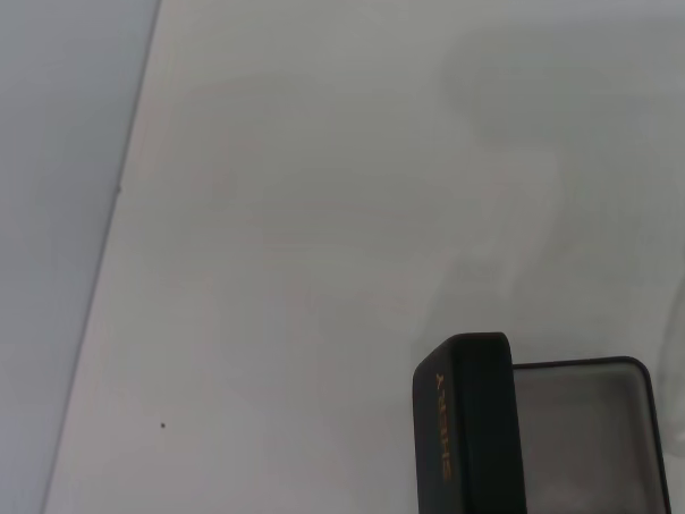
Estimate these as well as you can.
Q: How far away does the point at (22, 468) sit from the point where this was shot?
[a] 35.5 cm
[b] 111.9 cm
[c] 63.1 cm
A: a
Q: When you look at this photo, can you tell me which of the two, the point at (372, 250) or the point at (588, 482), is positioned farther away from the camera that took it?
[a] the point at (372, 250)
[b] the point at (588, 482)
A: a
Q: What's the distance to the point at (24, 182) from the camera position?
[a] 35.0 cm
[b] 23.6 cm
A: a
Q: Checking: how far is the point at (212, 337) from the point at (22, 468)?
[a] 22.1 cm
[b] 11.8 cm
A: b
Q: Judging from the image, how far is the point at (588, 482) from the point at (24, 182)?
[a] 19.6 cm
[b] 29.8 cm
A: b
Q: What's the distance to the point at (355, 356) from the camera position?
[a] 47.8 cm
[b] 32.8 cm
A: b
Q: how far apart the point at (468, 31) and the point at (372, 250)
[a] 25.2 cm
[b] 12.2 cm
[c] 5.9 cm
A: b
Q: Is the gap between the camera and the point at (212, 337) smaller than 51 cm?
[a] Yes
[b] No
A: a
